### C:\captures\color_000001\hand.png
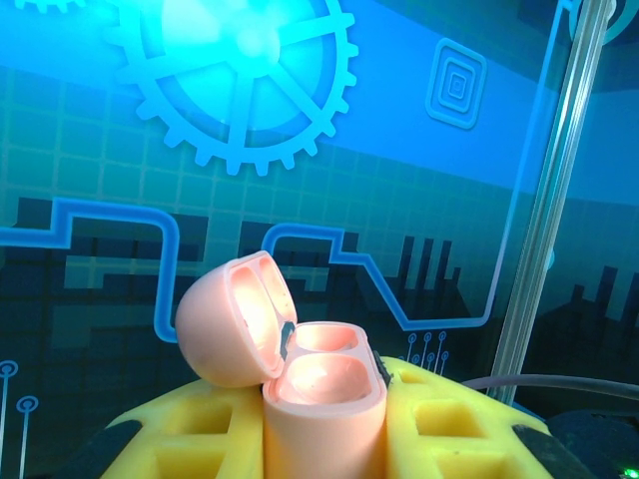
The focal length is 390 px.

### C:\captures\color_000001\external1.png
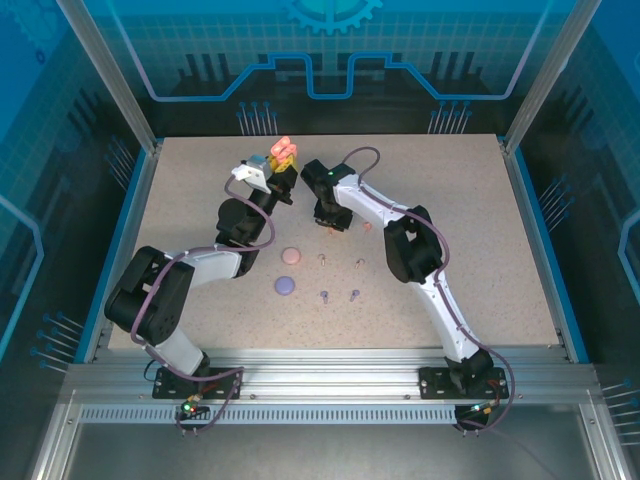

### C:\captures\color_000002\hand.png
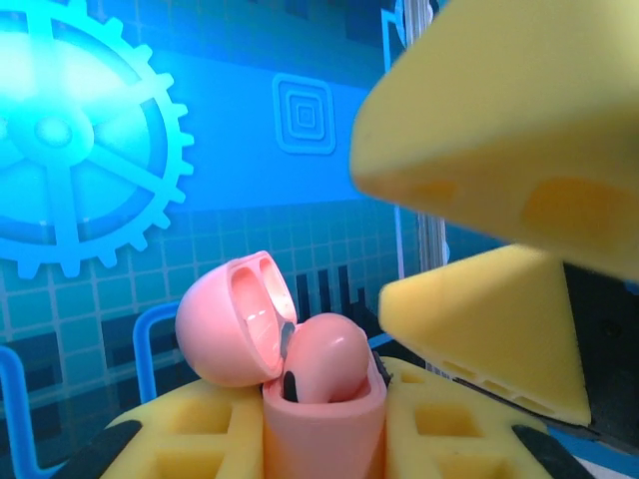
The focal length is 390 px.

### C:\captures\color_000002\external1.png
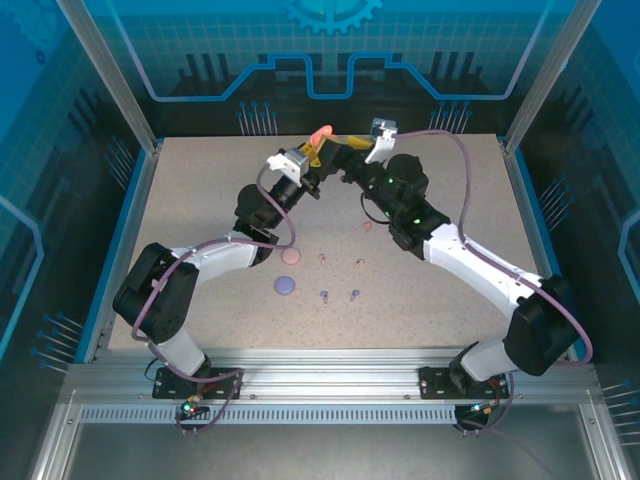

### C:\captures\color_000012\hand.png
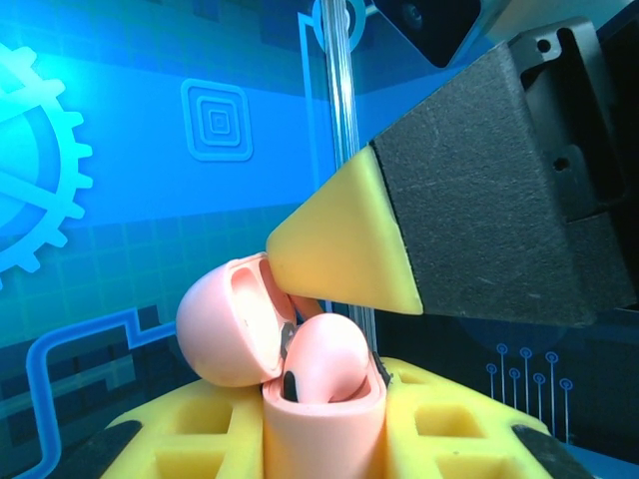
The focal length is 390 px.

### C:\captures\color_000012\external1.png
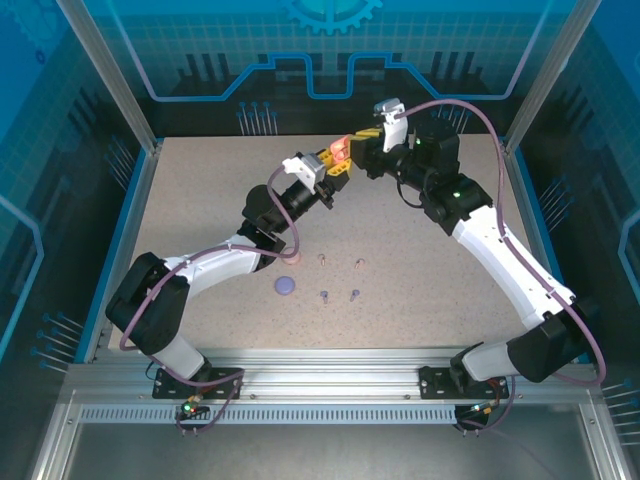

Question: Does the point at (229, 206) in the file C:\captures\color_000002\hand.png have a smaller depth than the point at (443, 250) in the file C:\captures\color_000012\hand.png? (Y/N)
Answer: N

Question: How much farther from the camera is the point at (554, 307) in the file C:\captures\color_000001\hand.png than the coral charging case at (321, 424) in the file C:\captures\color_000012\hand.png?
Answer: 66.3 cm

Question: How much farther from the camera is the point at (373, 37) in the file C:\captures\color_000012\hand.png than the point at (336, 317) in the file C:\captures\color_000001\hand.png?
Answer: 14.7 cm

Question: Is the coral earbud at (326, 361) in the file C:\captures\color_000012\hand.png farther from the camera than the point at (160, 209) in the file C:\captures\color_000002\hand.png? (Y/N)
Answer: N

